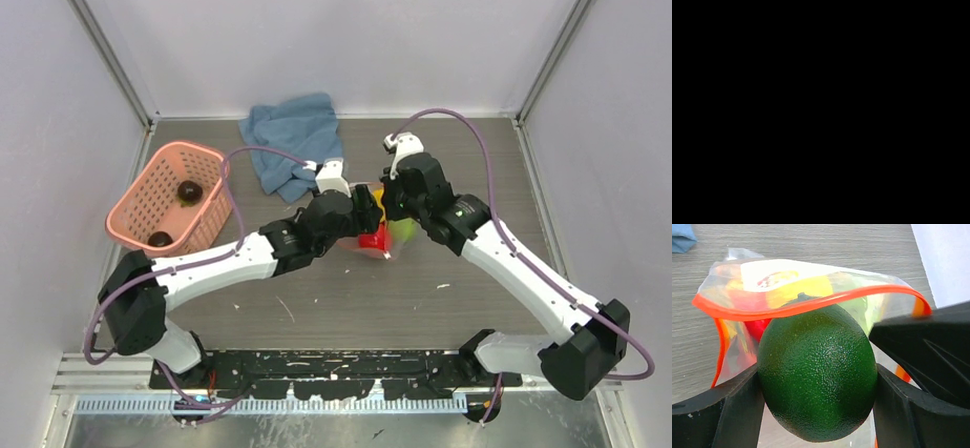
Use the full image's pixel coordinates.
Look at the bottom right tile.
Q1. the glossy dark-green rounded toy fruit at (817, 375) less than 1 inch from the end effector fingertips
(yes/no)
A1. no

